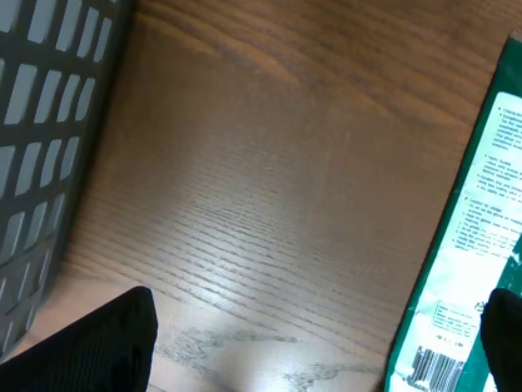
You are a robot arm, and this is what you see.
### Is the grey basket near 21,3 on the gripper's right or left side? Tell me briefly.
Relative to the end effector, the grey basket near 21,3 falls on the left.

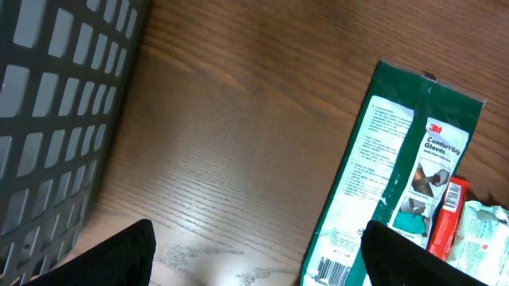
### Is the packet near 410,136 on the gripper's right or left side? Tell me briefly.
Relative to the end effector, the packet near 410,136 falls on the right.

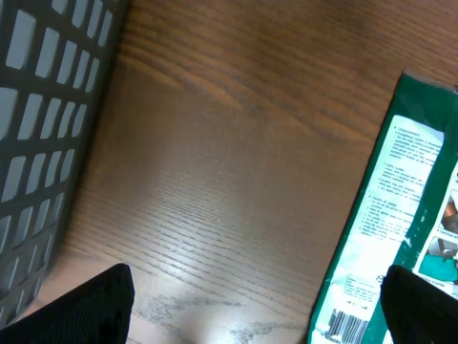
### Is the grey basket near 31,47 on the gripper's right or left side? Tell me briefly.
Relative to the end effector, the grey basket near 31,47 falls on the left.

